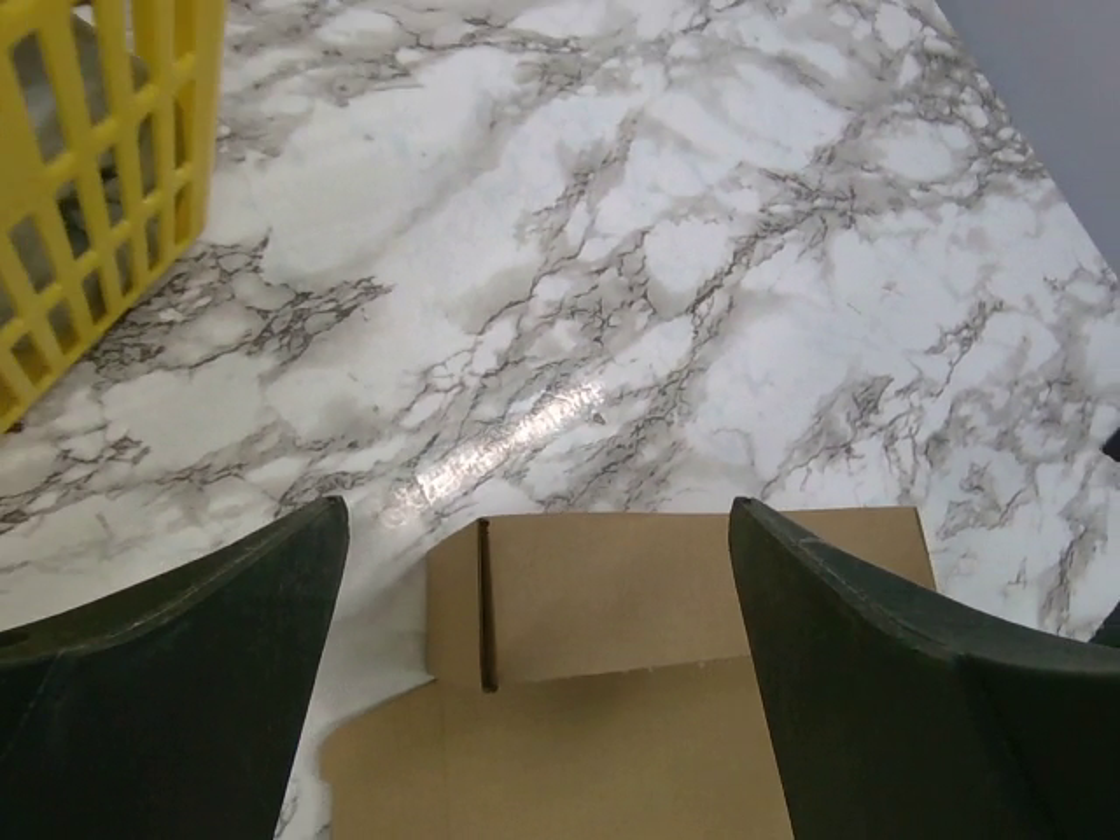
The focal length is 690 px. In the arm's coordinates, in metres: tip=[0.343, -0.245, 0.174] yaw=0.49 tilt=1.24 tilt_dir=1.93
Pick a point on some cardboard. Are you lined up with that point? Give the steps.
Cardboard: pixel (588, 709)
Spot straight below the gripper: (450, 569)
Offset right in the image ~ 0.079 m
Offset up in the image ~ -0.048 m
Image right, in the arm's axes = (cos(yaw), sin(yaw)) = (cos(0.49), sin(0.49)) = (0.882, 0.471)
Image up, in the arm's axes = (-sin(yaw), cos(yaw)) = (-0.471, 0.882)
Move = offset right * image right + offset up * image up = 0.079 * (0.882, 0.471) + (-0.048) * (-0.471, 0.882) = (0.092, -0.005) m
New position = tip + move = (0.343, -0.245) + (0.092, -0.005) = (0.435, -0.250) m
Distance to move = sqrt(0.092**2 + (-0.005)**2) = 0.092 m
Lined up (within 0.02 m)? 0.092 >= 0.02, so no
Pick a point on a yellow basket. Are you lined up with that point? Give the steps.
Yellow basket: pixel (107, 182)
Spot straight below the gripper: (450, 569)
Offset right in the image ~ -0.113 m
Offset up in the image ~ 0.102 m
Image right, in the arm's axes = (cos(yaw), sin(yaw)) = (cos(0.49), sin(0.49)) = (0.882, 0.471)
Image up, in the arm's axes = (-sin(yaw), cos(yaw)) = (-0.471, 0.882)
Move = offset right * image right + offset up * image up = -0.113 * (0.882, 0.471) + 0.102 * (-0.471, 0.882) = (-0.148, 0.037) m
New position = tip + move = (0.343, -0.245) + (-0.148, 0.037) = (0.195, -0.208) m
Distance to move = sqrt((-0.148)**2 + 0.037**2) = 0.153 m
Lined up (within 0.02 m)? 0.153 >= 0.02, so no
